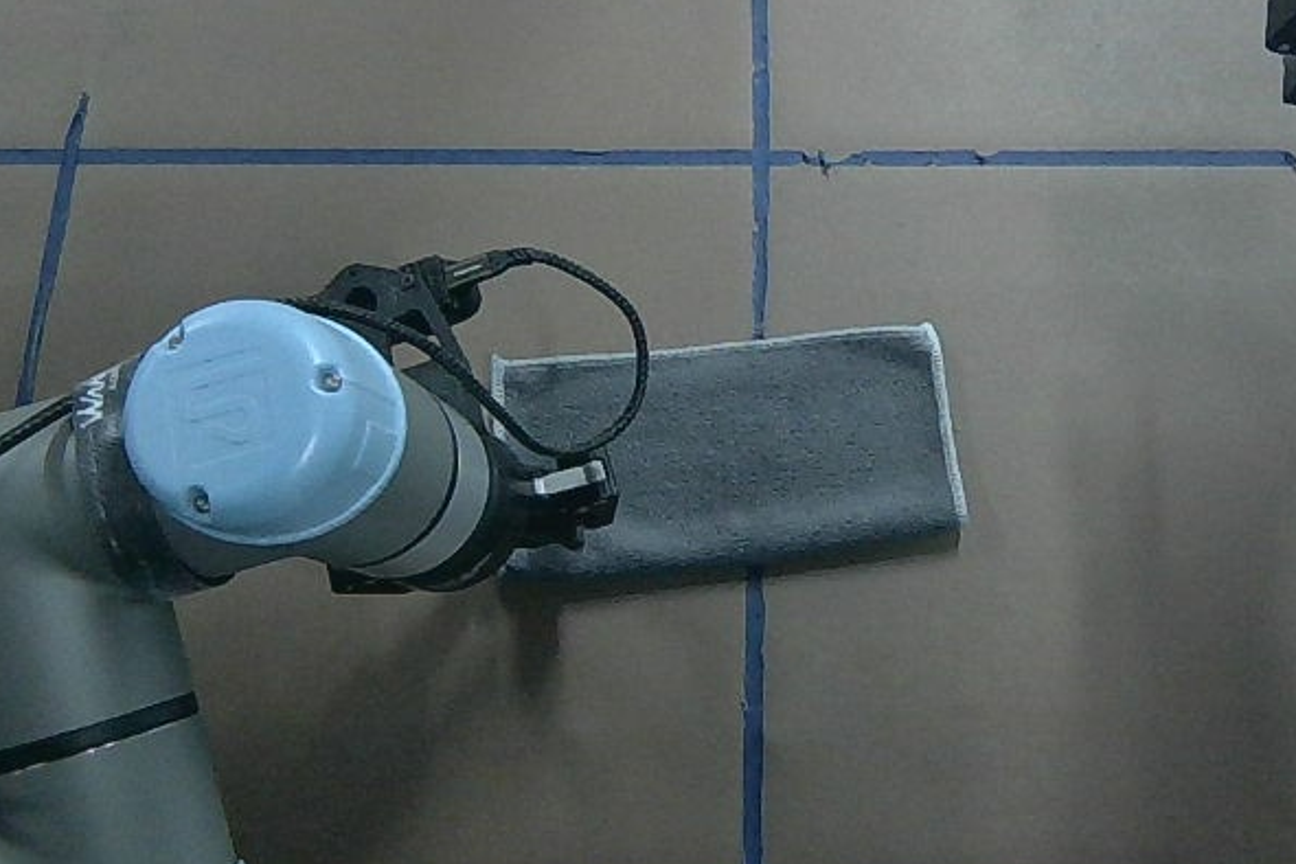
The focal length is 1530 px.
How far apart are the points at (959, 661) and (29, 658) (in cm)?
45.3
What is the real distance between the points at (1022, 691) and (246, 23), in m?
0.60
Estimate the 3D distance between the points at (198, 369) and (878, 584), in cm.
41.9
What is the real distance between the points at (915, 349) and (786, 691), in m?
0.20
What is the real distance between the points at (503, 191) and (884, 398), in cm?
25.4
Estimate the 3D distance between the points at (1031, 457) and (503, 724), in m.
0.31
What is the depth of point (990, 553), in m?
0.82
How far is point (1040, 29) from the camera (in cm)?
93.1
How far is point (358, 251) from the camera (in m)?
0.88
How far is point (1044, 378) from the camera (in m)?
0.85
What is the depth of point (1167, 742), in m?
0.79
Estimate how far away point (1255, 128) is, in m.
0.91
